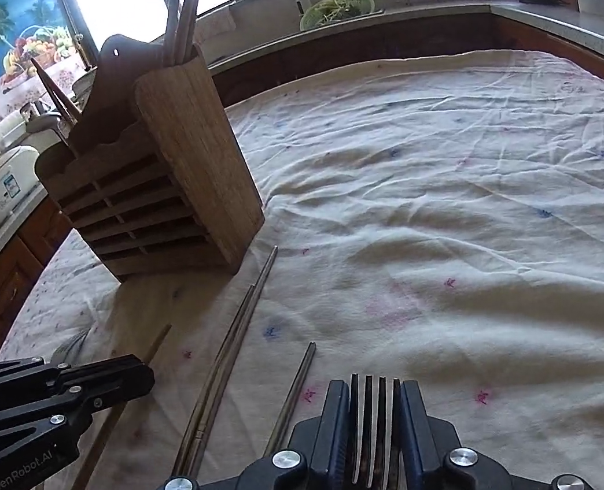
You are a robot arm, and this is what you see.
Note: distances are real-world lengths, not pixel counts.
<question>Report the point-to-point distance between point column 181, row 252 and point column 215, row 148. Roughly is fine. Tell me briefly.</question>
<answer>7 cm or so.</answer>
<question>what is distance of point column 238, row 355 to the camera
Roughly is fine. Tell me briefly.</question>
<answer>It's 18 cm away.</answer>
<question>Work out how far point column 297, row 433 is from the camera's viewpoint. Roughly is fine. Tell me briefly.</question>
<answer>Its depth is about 9 cm.</answer>
